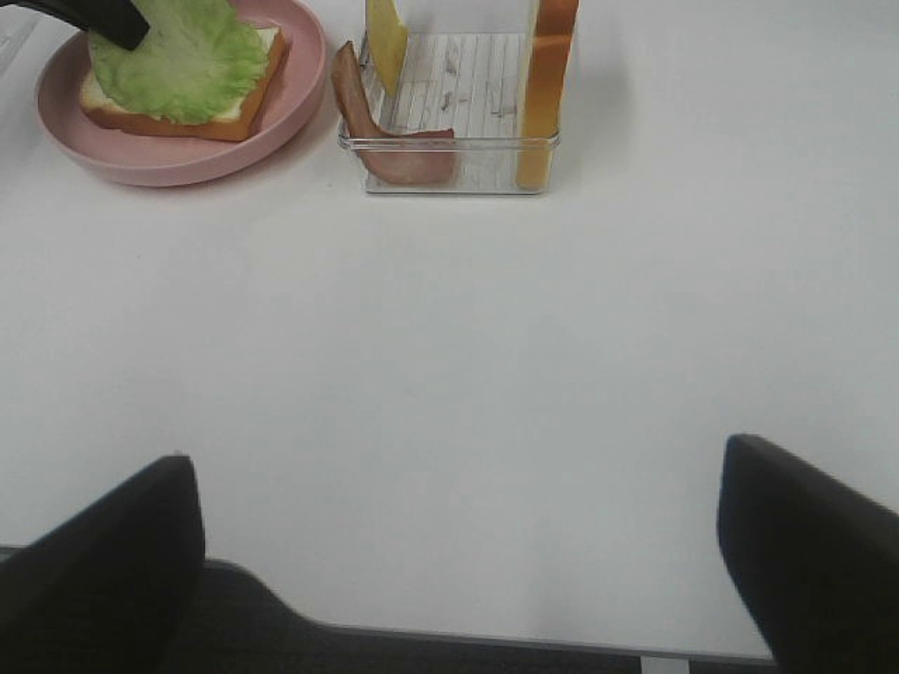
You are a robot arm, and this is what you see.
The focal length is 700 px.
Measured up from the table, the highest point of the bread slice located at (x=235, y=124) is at three centimetres.
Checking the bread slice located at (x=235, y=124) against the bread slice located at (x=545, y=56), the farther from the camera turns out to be the bread slice located at (x=235, y=124).
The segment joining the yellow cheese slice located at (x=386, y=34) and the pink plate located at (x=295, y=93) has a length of eight centimetres.
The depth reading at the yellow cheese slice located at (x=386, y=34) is forty-nine centimetres.
